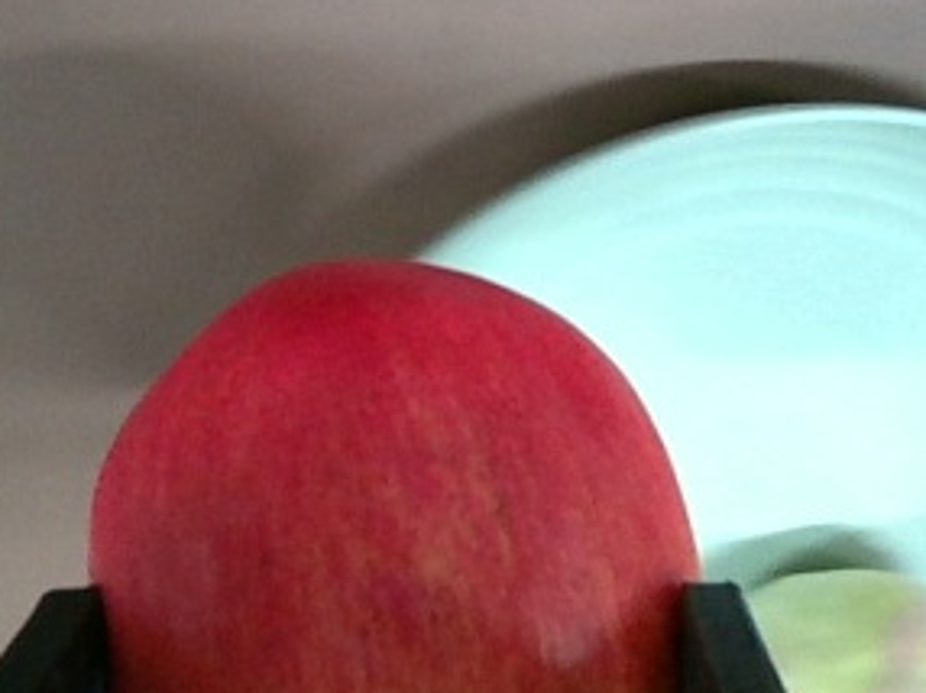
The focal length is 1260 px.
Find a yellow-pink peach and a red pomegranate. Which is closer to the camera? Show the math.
Yellow-pink peach: at (892, 665), depth ≈ 27.3 cm
Red pomegranate: at (396, 574), depth ≈ 12.6 cm
Depths: 12.6 < 27.3
Closer to the camera: red pomegranate
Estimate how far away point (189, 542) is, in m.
0.133
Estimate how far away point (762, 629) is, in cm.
29.2
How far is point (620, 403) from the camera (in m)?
0.153
